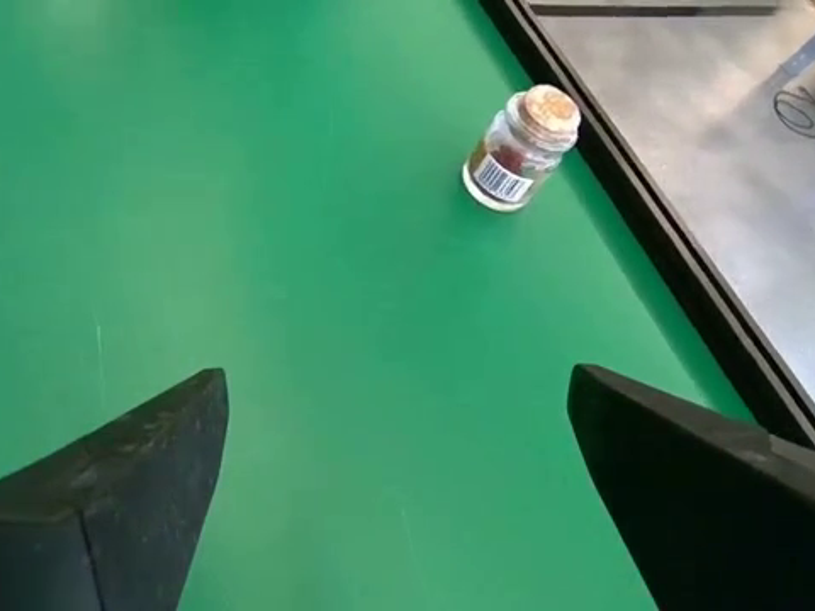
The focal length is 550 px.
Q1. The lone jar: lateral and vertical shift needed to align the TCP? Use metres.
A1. right by 0.078, up by 0.029

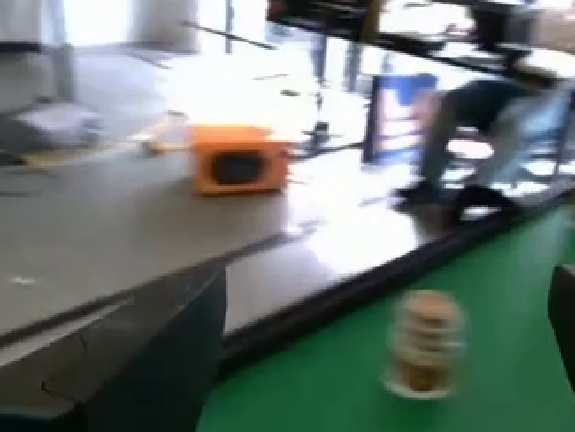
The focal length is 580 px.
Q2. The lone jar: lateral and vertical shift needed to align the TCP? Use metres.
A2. right by 0.041, down by 0.148

